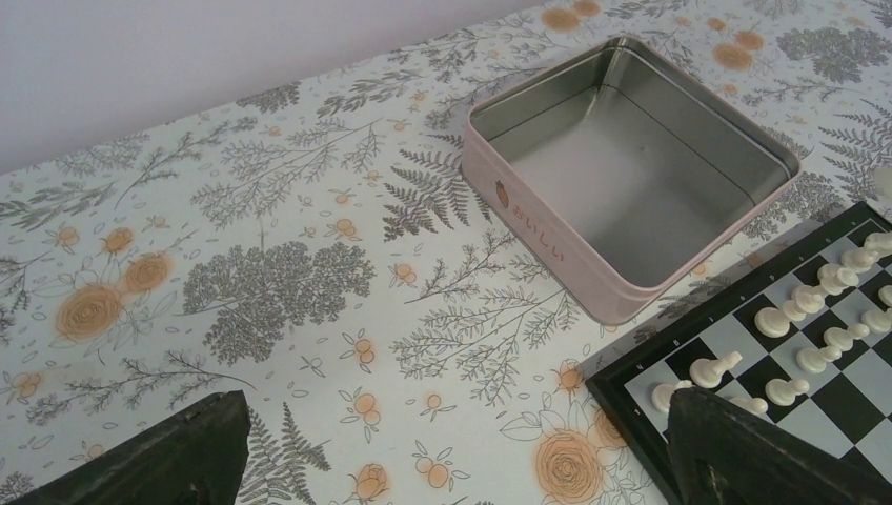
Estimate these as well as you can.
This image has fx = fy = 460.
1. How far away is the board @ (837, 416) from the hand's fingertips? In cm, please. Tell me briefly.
30 cm.
